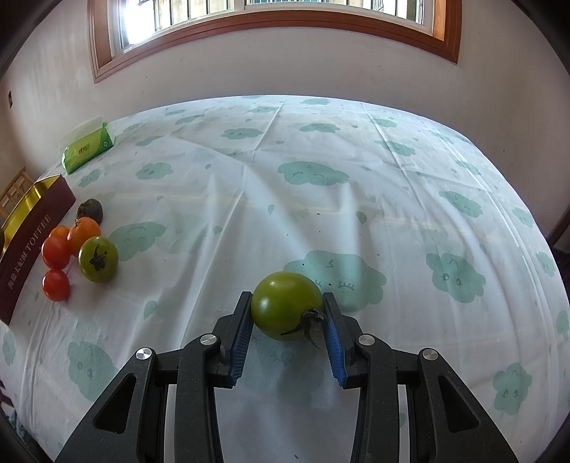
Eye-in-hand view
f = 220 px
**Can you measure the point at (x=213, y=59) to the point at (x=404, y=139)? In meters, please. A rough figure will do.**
approx. 0.70 meters

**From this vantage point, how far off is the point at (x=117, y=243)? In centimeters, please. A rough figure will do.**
approx. 16 centimeters

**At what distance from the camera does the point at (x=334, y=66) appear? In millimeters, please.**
approx. 532 millimeters

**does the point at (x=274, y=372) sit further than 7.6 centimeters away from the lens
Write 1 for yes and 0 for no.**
1

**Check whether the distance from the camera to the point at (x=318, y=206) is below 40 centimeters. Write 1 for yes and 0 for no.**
1

